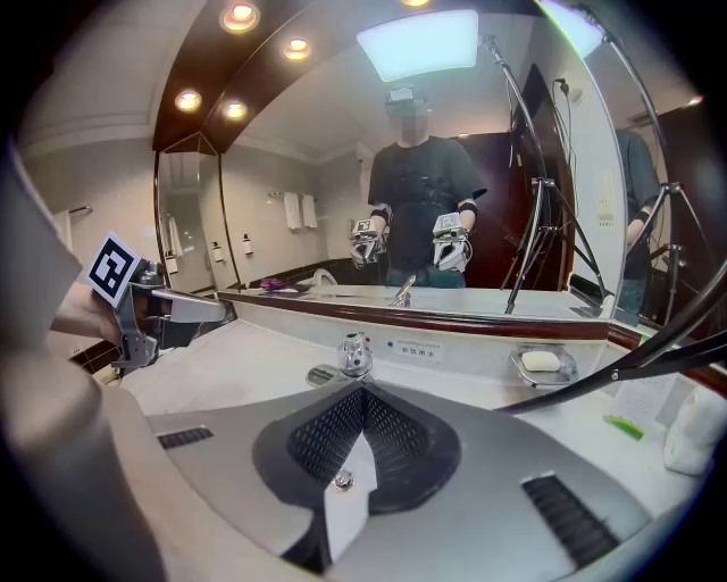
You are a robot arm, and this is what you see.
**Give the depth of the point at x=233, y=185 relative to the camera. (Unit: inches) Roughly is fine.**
~43in

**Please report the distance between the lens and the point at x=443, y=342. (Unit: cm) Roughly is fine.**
~28cm

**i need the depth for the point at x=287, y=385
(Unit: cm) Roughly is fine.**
~32cm

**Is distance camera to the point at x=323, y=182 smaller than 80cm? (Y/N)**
N

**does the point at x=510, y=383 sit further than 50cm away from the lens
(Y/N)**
N

